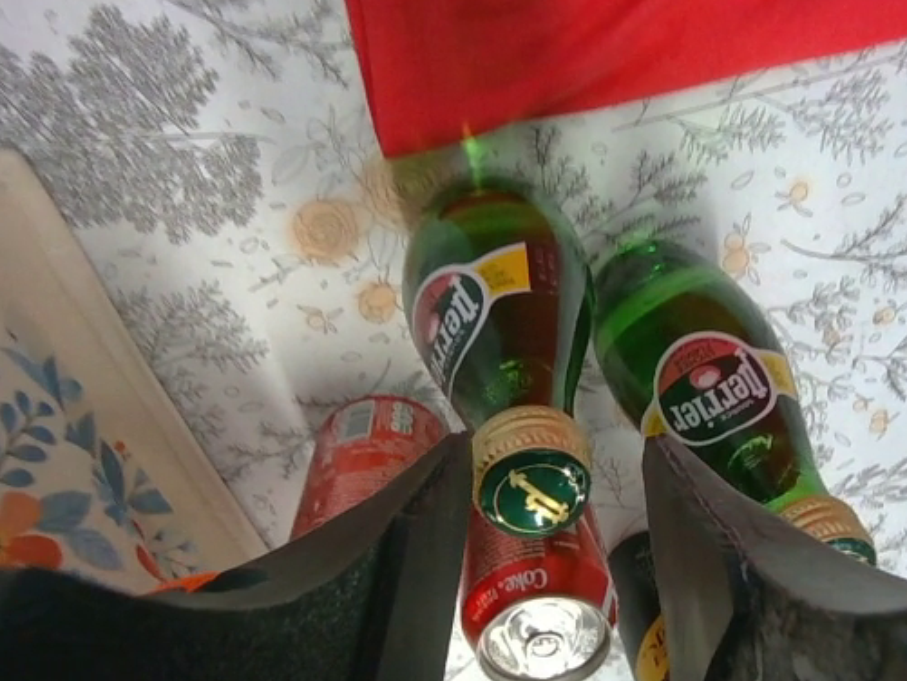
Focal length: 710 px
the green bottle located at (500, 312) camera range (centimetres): 20
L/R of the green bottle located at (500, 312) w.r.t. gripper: left
